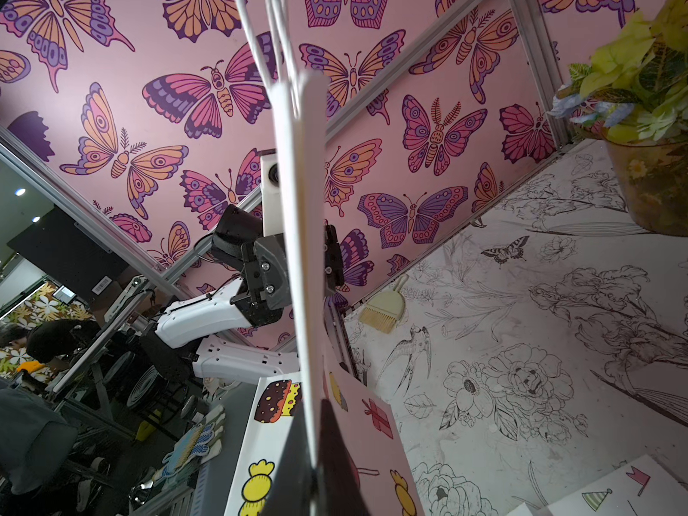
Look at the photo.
> What's the spacing between the jaw tips and the paper at [639, 489] in inches? Just the number.
17
